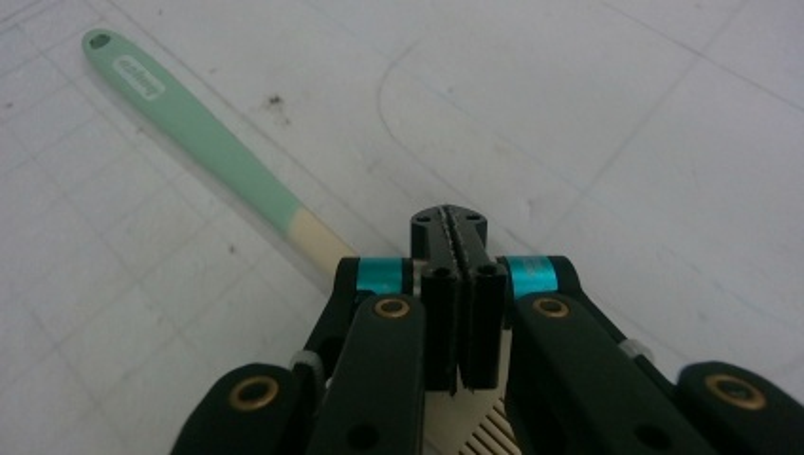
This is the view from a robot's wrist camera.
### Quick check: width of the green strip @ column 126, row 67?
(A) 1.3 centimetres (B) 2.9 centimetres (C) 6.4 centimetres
A

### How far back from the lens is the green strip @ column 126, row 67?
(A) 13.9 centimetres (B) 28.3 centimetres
A

